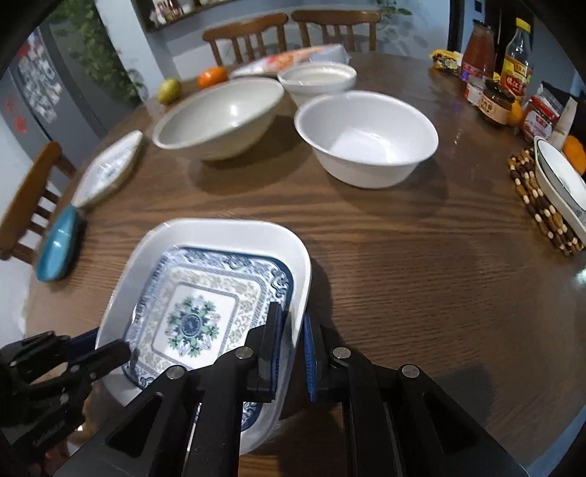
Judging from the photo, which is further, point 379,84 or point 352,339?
point 379,84

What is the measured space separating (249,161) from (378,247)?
151 millimetres

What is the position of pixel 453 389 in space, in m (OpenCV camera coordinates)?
(0.104, 0.089, 0.096)

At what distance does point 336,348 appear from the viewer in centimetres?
8.3

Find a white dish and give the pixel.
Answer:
[564,184]

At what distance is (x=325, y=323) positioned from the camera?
13.4 cm

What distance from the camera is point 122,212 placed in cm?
22.2

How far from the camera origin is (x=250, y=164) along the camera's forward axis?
213 millimetres

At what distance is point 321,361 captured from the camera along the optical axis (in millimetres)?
77

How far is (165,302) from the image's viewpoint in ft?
0.477

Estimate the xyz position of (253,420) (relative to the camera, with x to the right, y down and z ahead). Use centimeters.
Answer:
(-2.1, 9.5, 10.0)

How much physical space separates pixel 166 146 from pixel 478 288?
0.280m

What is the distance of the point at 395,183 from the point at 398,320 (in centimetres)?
10.3

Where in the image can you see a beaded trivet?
(542, 206)

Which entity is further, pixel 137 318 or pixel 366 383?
pixel 137 318

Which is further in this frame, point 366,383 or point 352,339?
point 352,339

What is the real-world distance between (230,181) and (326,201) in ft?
0.316

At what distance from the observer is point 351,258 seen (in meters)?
0.151

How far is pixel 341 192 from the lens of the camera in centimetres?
17.9
